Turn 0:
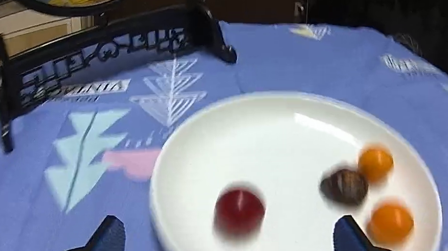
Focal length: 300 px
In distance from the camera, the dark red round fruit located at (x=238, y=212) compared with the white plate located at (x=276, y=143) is closer.
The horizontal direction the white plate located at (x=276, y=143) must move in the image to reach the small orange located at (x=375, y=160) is right.
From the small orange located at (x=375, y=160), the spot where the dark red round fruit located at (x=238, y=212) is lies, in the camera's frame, 130 mm to the left, 32 mm down and 47 mm back.
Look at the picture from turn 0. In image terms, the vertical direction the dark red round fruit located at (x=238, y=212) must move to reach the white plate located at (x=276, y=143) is up.
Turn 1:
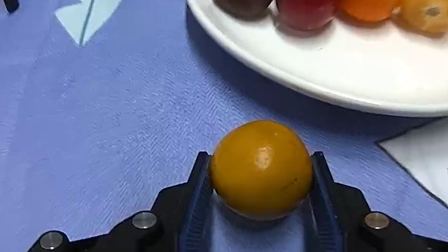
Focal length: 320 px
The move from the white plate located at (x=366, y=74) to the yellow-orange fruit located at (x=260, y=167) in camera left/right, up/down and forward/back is 59 mm to the left, 32 mm down and 71 mm back.
